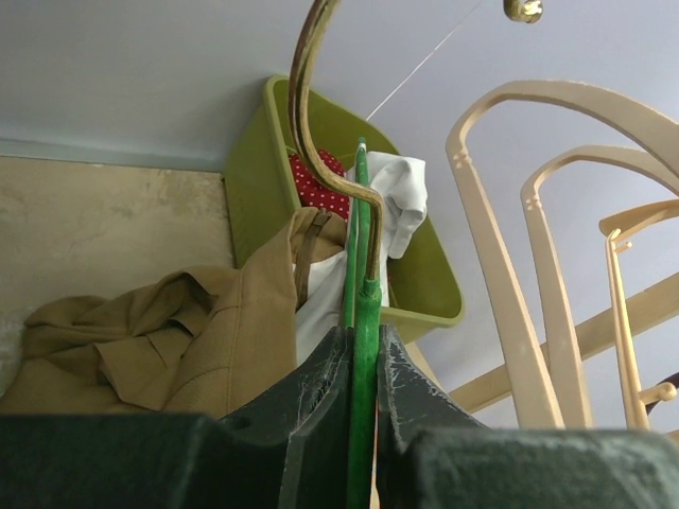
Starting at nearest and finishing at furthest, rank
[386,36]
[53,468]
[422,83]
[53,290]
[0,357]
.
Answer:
[53,468], [0,357], [53,290], [386,36], [422,83]

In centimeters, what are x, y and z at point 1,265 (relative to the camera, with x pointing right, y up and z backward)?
(-30.0, -1.0, -44.0)

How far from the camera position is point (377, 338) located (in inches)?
4.80

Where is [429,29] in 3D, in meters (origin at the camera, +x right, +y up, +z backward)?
(0.144, 0.359, -0.714)

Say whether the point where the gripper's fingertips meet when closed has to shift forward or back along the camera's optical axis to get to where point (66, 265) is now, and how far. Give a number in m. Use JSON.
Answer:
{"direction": "forward", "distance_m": 0.329}

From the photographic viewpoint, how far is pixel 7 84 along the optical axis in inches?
18.92

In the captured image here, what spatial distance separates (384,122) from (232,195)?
1.131ft

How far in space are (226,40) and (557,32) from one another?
0.477 m

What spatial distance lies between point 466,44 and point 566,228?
348 millimetres

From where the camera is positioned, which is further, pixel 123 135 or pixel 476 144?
pixel 476 144

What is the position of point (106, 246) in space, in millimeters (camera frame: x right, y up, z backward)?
(-248, 8, -517)

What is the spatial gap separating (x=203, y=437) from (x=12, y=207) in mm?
541

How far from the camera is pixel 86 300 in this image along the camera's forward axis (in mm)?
463

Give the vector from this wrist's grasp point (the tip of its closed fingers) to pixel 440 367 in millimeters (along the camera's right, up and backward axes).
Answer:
(178, -181, -672)

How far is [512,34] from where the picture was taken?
69.2 centimetres

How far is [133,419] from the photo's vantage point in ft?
0.115

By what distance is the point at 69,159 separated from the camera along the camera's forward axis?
555mm

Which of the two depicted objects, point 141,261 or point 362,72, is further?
point 362,72

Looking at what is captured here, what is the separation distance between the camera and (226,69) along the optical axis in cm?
59.0

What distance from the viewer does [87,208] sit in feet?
1.738

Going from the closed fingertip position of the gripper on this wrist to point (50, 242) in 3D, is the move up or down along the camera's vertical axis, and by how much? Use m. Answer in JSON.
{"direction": "up", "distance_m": 0.038}

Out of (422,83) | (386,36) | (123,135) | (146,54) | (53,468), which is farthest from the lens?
(422,83)

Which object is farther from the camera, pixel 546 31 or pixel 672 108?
pixel 546 31

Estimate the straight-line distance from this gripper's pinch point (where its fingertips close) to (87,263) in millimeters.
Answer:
434

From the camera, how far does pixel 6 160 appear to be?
0.504m

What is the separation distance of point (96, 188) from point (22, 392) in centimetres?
25.6

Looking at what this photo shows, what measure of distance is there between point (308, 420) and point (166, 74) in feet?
1.871
